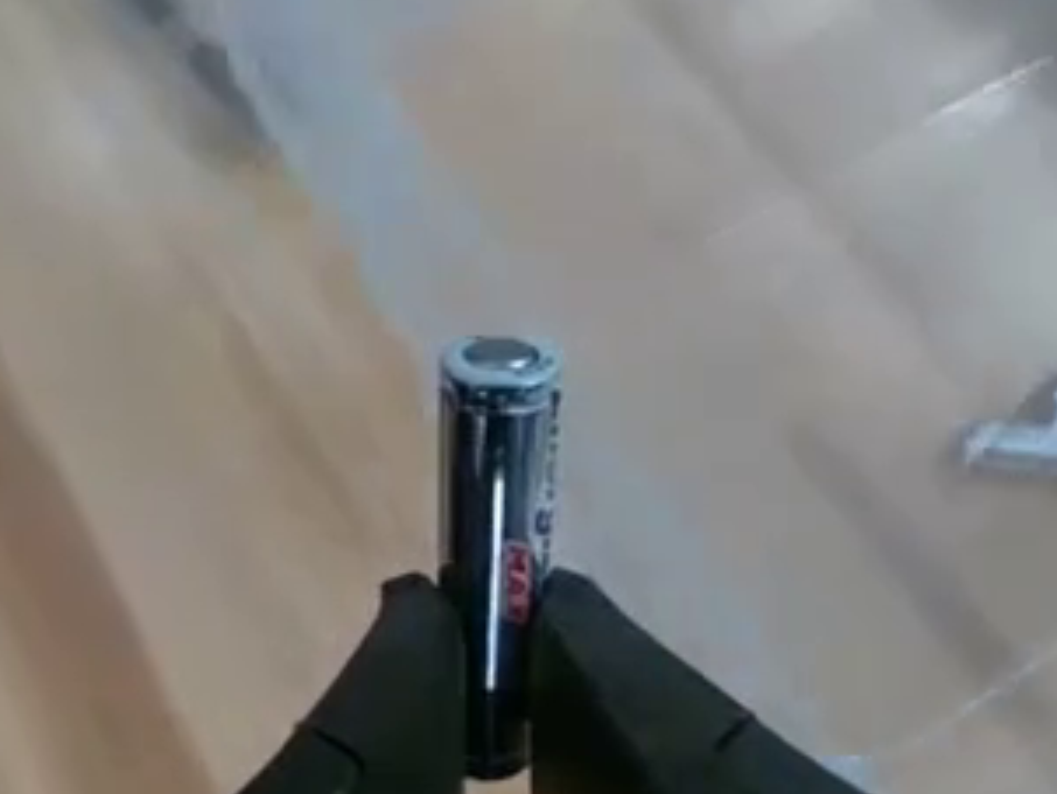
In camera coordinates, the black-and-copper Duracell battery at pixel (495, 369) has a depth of 9.4 cm.
